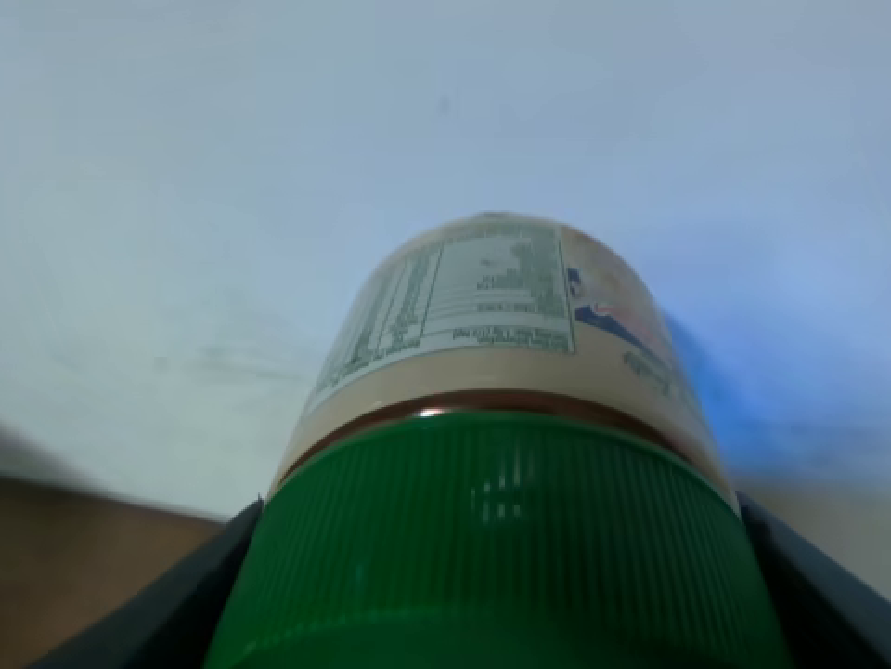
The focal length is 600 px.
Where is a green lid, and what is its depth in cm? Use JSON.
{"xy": [483, 539], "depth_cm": 5.6}
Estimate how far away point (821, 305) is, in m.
0.171
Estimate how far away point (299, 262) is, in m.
0.217
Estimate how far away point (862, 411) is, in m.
0.191
